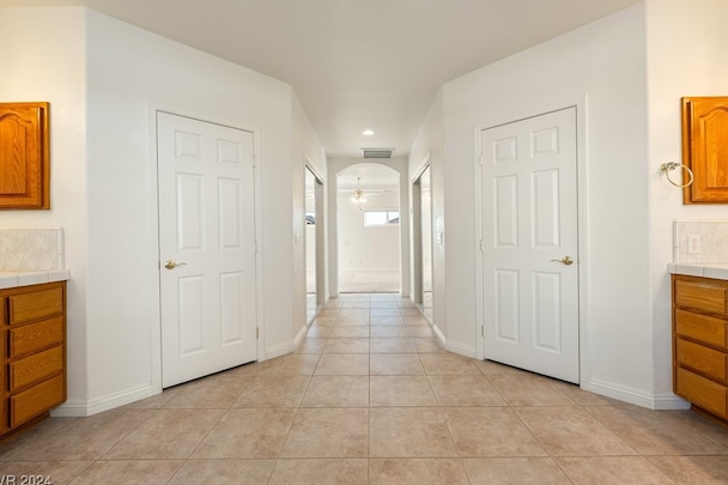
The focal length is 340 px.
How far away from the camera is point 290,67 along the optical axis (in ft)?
9.77

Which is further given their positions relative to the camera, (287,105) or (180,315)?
(287,105)

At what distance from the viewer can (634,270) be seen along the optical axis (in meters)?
2.22

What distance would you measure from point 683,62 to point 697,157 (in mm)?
620

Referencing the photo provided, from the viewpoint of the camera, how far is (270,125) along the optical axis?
10.4 feet

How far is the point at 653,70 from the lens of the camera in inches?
84.8

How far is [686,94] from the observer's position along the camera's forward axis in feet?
7.06

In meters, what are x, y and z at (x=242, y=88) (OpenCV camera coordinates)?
(-1.07, -1.36, 2.98)

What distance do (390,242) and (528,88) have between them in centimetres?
789

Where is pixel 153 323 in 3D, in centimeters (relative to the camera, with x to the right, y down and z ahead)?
(-153, 59, 250)

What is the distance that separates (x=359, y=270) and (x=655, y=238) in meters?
8.59

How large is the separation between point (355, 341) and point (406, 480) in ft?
6.97

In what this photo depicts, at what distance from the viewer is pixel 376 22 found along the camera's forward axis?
2346 mm

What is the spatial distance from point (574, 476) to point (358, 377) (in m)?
1.54

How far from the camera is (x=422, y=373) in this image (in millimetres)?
2813

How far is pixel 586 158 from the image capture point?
7.91 feet

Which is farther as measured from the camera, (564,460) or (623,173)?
(623,173)

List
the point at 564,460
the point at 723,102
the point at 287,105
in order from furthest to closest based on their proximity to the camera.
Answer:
the point at 287,105 → the point at 723,102 → the point at 564,460

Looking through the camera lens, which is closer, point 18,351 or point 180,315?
point 18,351

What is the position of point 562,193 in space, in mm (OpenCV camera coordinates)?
(1495, -371, 2542)

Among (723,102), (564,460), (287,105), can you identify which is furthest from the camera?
(287,105)

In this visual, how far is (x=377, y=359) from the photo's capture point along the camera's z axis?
313 cm

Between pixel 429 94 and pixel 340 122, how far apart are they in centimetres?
133
